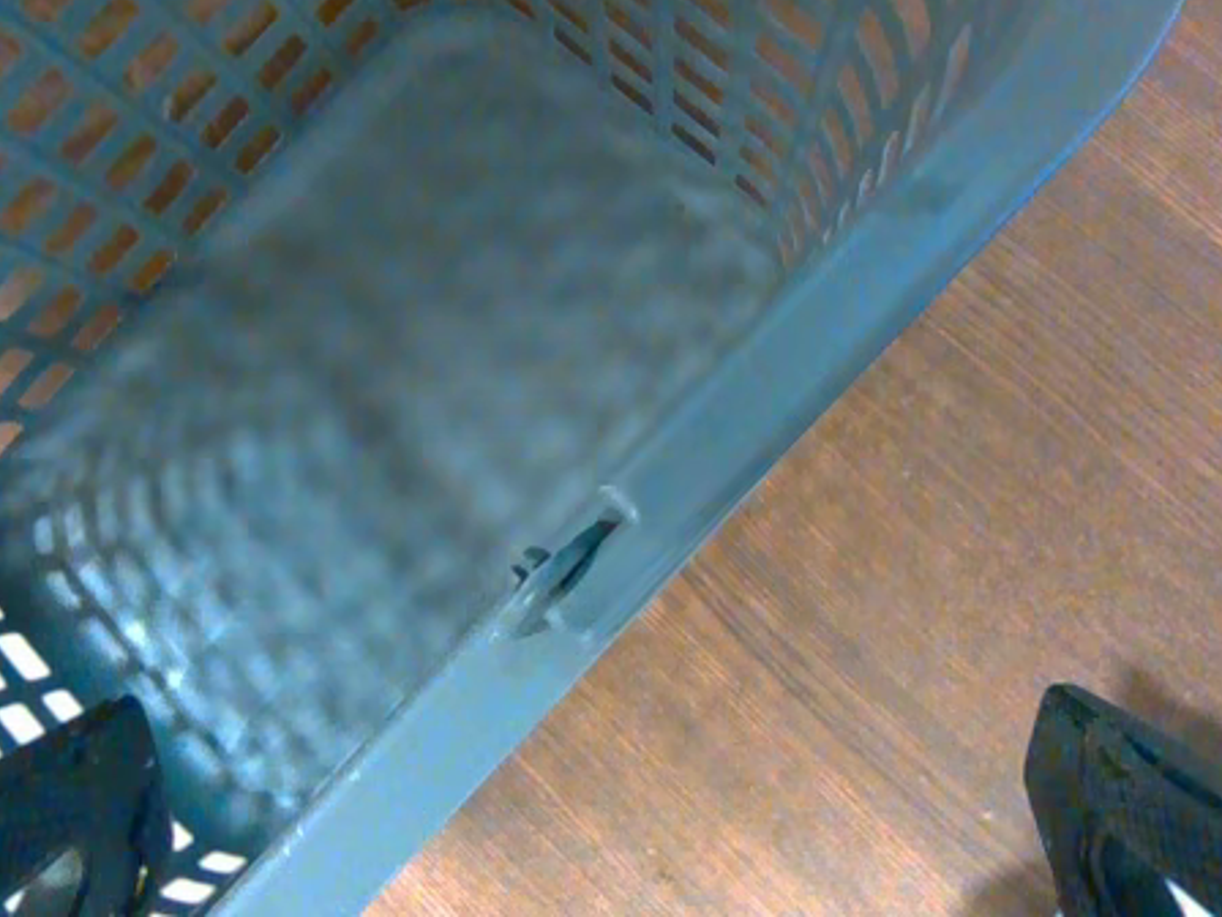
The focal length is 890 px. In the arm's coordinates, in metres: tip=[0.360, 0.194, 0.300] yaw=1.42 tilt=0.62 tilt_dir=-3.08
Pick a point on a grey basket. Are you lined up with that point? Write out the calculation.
Grey basket: at (25, 102)
Where the gripper would land, going straight down: (703, 606)
Offset right in the picture ≈ -0.225 m
Offset up in the picture ≈ 0.174 m
Picture right, in the arm's axes = (cos(yaw), sin(yaw)) = (cos(1.42), sin(1.42)) = (0.150, 0.989)
Picture up, in the arm's axes = (-sin(yaw), cos(yaw)) = (-0.989, 0.150)
Move = offset right × picture right + offset up × picture up = -0.225 × (0.150, 0.989) + 0.174 × (-0.989, 0.150) = (-0.206, -0.196) m
Goal = tip + move = (0.360, 0.194) + (-0.206, -0.196) = (0.154, -0.002) m
Length of the move = √((-0.206)² + (-0.196)²) = 0.284 m
Lined up (within 0.02 m)? 0.284 ≥ 0.02, so no
